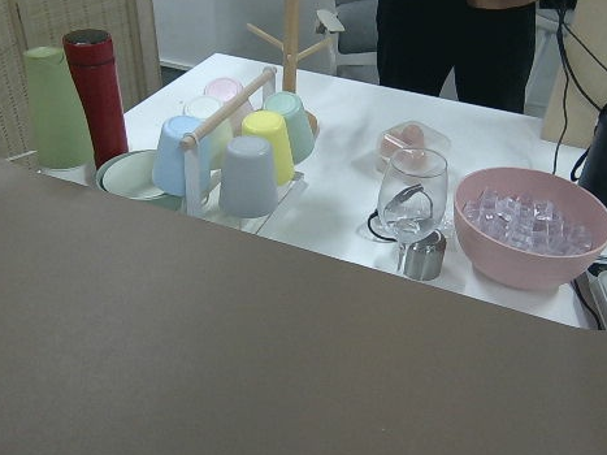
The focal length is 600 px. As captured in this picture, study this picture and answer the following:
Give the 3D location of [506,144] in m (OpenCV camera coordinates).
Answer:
(0.369, -0.150, 1.089)

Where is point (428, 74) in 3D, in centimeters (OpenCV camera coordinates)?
(31.0, -38.0, 148.7)

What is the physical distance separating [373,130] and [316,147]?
130mm

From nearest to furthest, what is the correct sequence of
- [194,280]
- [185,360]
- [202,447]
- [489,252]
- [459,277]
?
[202,447] < [185,360] < [194,280] < [489,252] < [459,277]

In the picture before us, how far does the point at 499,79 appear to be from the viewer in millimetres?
1462

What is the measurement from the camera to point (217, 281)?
619mm

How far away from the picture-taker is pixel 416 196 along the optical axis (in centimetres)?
64.4

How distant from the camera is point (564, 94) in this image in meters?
1.03

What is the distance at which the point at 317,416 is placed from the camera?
0.50m

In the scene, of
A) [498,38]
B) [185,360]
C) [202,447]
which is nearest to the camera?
[202,447]

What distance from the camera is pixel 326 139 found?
108.0cm

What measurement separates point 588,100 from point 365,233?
47.8 centimetres

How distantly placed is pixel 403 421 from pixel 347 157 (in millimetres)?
606

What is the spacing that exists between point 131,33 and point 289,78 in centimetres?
106.6

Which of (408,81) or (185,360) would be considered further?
(408,81)

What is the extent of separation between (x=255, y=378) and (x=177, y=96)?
0.79 meters

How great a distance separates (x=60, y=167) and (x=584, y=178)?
2.339 ft

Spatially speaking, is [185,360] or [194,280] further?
[194,280]

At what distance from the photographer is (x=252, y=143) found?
0.73m

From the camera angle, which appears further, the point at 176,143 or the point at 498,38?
the point at 498,38

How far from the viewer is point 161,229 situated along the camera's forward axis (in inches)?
26.87

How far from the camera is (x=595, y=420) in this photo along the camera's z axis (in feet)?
1.64

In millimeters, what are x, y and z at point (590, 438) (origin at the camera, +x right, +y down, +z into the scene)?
(232, 171, 486)
